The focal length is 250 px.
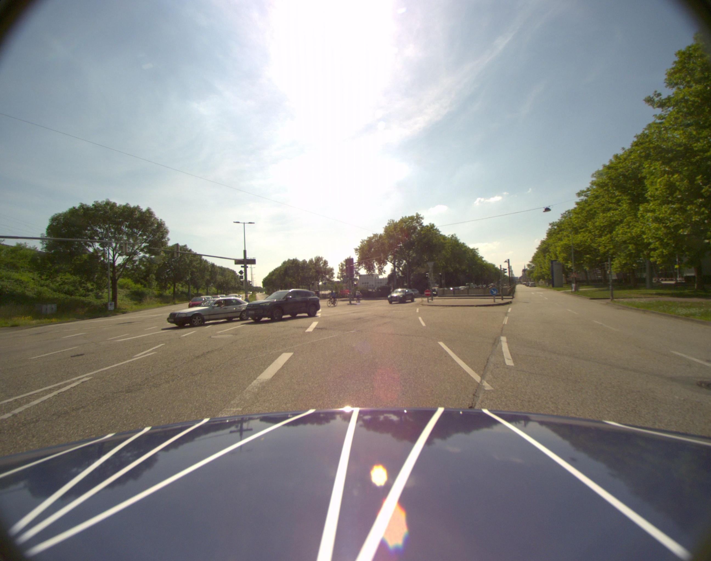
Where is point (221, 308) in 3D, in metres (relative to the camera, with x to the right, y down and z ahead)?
(-7.54, 1.38, 13.89)

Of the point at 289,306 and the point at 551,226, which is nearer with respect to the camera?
the point at 289,306

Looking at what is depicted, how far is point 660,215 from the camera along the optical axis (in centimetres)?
1596

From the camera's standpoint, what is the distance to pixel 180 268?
49063mm

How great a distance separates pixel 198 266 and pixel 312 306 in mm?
50688

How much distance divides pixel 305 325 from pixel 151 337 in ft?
20.5

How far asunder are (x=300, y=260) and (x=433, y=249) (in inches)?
1055

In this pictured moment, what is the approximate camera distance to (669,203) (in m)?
13.8

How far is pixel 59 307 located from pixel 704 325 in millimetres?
45633

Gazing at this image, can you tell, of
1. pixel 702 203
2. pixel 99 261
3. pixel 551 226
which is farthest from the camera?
pixel 551 226

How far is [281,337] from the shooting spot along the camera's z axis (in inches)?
329

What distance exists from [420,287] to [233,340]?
55.5m

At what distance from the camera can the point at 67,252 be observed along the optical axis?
24.9 metres

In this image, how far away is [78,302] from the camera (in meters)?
28.0

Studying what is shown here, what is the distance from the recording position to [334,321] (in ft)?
41.2

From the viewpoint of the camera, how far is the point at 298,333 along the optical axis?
9044mm

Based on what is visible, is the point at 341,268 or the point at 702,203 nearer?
the point at 702,203

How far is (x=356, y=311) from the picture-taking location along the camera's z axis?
19.6 m

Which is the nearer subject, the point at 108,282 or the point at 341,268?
the point at 108,282

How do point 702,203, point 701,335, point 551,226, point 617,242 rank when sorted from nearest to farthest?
point 701,335
point 702,203
point 617,242
point 551,226

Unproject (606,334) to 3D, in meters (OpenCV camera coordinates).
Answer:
(8.33, 1.73, 8.35)

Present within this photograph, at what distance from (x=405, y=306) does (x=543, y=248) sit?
70.2m

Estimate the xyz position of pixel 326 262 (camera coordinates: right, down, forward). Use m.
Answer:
(-7.07, -4.83, 57.97)
